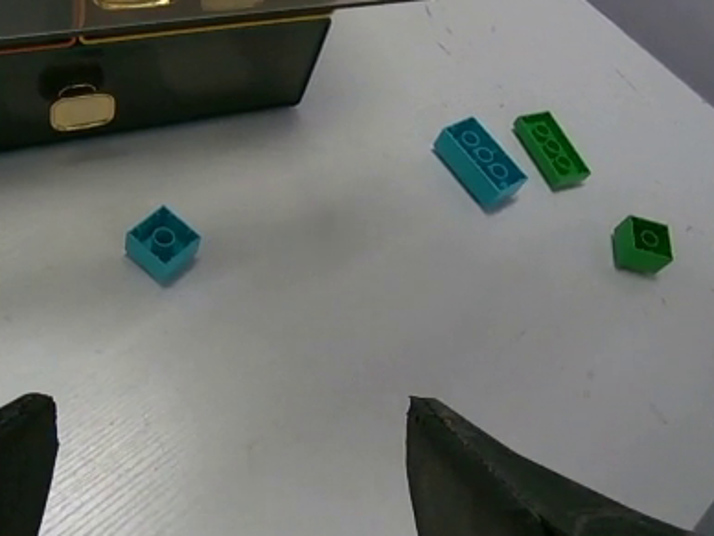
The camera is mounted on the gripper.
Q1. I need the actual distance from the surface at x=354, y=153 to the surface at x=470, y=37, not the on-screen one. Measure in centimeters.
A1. Approximately 18.9 centimeters.

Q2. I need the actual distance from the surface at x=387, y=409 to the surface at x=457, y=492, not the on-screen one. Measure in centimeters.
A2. Approximately 32.5 centimeters.

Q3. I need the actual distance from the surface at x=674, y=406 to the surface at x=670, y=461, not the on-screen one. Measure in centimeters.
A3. Approximately 4.2 centimeters.

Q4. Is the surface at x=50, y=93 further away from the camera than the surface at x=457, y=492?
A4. yes

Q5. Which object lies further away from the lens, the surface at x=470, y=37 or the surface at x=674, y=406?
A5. The surface at x=470, y=37 is more distant.

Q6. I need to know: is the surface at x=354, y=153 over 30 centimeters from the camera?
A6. yes

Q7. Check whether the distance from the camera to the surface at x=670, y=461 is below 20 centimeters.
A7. no

